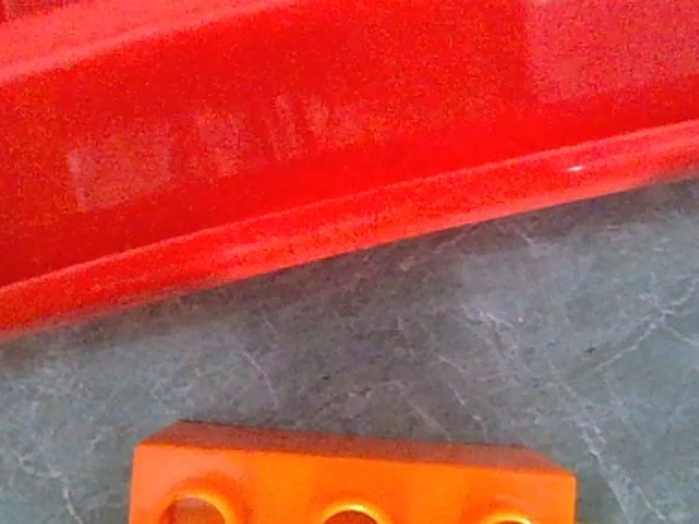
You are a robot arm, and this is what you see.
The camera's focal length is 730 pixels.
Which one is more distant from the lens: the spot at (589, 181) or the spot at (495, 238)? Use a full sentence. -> Of the spot at (589, 181) and the spot at (495, 238), the one farther from the camera is the spot at (495, 238).
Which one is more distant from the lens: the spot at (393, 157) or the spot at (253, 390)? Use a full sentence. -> Of the spot at (393, 157) and the spot at (253, 390), the one farther from the camera is the spot at (253, 390).
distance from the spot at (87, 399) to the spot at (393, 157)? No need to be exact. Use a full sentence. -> A straight line from the spot at (87, 399) to the spot at (393, 157) would be 6 cm long.
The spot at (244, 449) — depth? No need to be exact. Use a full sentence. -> The distance from the camera to the spot at (244, 449) is 8 cm.
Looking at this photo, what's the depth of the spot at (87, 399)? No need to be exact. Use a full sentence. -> The distance between the camera and the spot at (87, 399) comes out to 10 cm.
